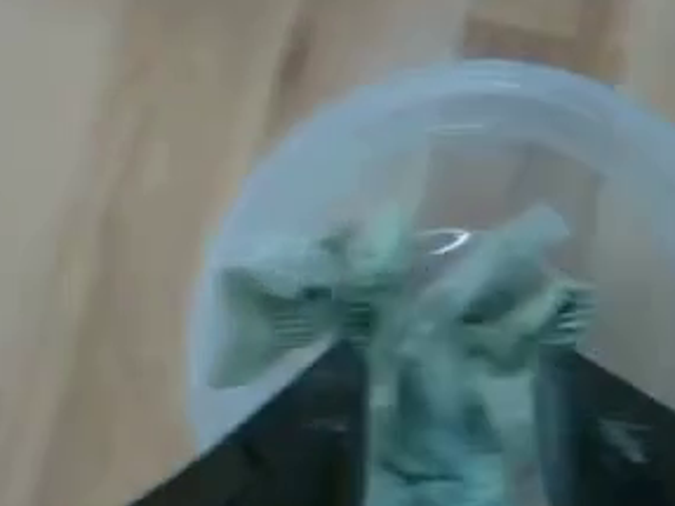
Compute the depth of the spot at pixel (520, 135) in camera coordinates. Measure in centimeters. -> 19.4 centimeters.
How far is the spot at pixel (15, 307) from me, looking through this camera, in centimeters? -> 18.7 centimeters.
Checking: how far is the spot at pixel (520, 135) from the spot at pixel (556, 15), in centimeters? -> 3.7 centimeters.
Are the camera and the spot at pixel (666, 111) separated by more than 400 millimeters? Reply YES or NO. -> NO.
